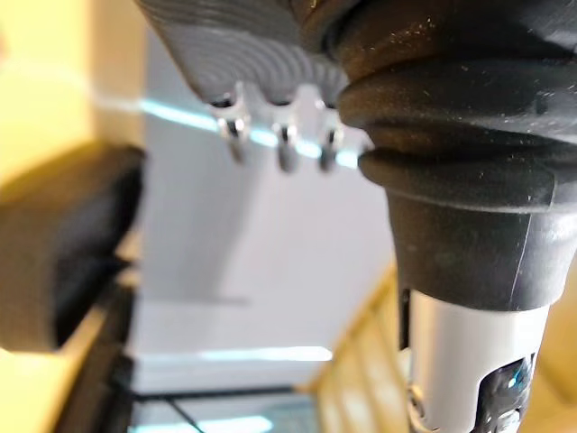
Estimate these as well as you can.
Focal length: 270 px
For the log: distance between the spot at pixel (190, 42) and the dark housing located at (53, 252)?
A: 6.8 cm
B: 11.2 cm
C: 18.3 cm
C
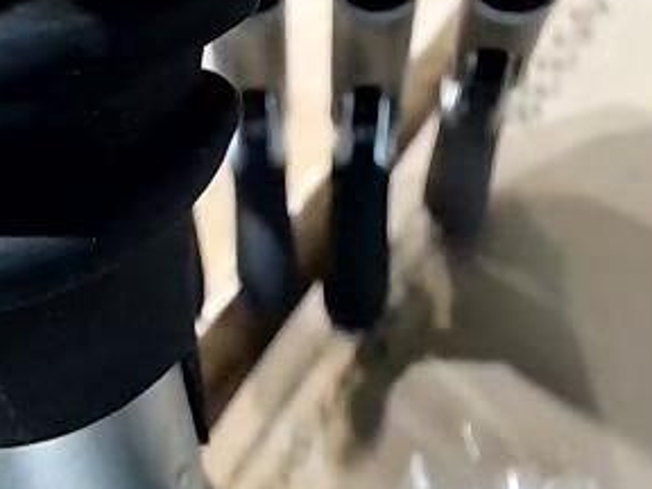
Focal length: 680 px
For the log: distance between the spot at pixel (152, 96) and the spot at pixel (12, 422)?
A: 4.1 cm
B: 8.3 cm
A
